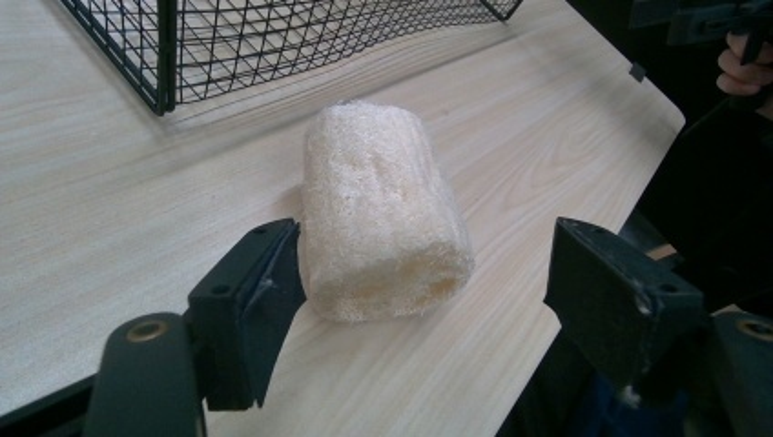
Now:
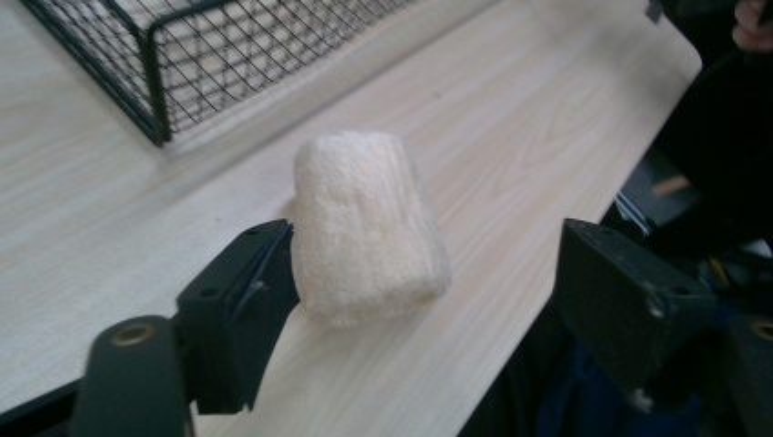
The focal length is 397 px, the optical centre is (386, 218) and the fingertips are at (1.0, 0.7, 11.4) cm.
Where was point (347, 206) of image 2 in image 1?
[364, 170]
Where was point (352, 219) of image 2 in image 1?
[370, 182]
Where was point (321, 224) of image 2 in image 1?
[334, 188]
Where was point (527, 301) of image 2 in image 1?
[544, 320]
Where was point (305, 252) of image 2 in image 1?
[313, 220]
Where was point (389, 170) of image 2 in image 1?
[409, 139]
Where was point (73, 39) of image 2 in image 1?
[86, 8]
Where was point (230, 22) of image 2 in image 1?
[245, 22]
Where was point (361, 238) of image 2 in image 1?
[380, 200]
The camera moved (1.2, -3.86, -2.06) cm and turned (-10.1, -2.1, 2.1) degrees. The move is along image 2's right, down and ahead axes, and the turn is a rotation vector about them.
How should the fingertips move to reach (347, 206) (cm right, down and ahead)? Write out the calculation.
Match in image 1: (364, 170)
Lens distortion: small
With the camera's turn undone = (364, 170) rotated by (10.1, 2.1, -2.1) degrees = (375, 97)
Parallax in y = 97 - 206 = -109 px
Pixels from centre = 97 - 218 = -121 px
Depth = (focal length * move down - pixels from centre * move ahead) / parallax = (397 * (-3.86) - (-121) * (-2.06)) / (-109) = (-1532.42 - 249.26) / (-109) = -1781.68 / (-109) = 16.3 cm
Right of the camera = (x - centre x) * depth / focal length = (347 - 386) * 16.3 / 397 = -1.6 cm
Down from the camera = (y - centre y) * depth / focal length = (206 - 218) * 16.3 / 397 = -0.5 cm
Offset = (right, down, depth) - fingertips = (-1.6, -0.5, 16.3) - (1.0, 0.7, 11.4) = (-2.6, -1.2, 4.9) cm
Between the fingers? no
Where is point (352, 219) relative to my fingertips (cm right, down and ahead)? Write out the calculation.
Match in image 1: (370, 182)
Lens distortion: small
With the camera's turn undone = (370, 182) rotated by (10.1, 2.1, -2.1) degrees = (382, 110)
Parallax in y = 110 - 219 = -109 px
Pixels from centre = 110 - 218 = -108 px
Depth = (focal length * move down - pixels from centre * move ahead) / parallax = (397 * (-3.86) - (-108) * (-2.06)) / (-109) = (-1532.42 - 222.48) / (-109) = -1754.9 / (-109) = 16.1 cm
Right of the camera = (x - centre x) * depth / focal length = (352 - 386) * 16.1 / 397 = -1.4 cm
Down from the camera = (y - centre y) * depth / focal length = (219 - 218) * 16.1 / 397 = 0.0 cm
Offset = (right, down, depth) - fingertips = (-1.4, 0.0, 16.1) - (1.0, 0.7, 11.4) = (-2.4, -0.7, 4.7) cm
Between the fingers? no
